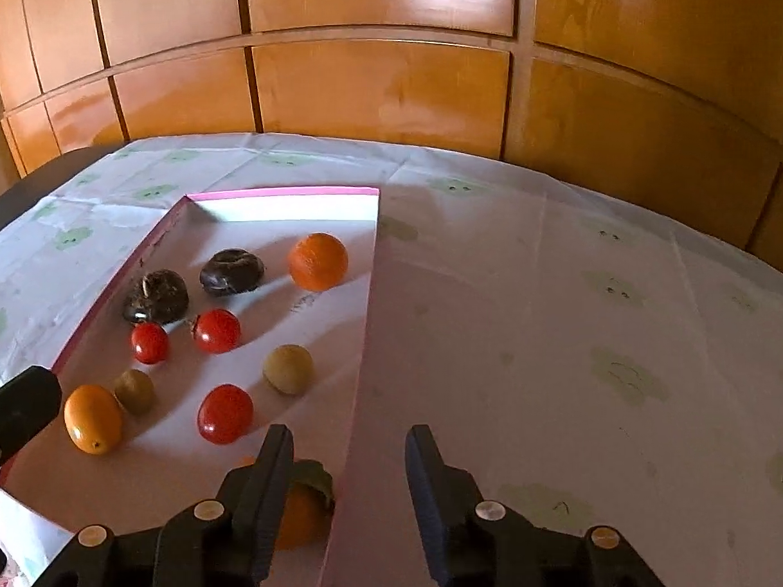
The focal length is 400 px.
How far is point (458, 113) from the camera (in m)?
0.425
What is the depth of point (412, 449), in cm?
10.8
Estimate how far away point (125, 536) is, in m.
0.069
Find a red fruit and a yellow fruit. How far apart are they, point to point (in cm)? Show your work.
Red fruit: at (226, 410), depth ~ 18.1 cm
Yellow fruit: at (90, 407), depth ~ 17.2 cm
Offset across the image ~ 7.6 cm
Depth offset = 18.1 - 17.2 = 0.9 cm
Total distance = sqrt(offset across the image**2 + depth offset**2) = sqrt(7.6**2 + 0.9**2) = 7.7 cm
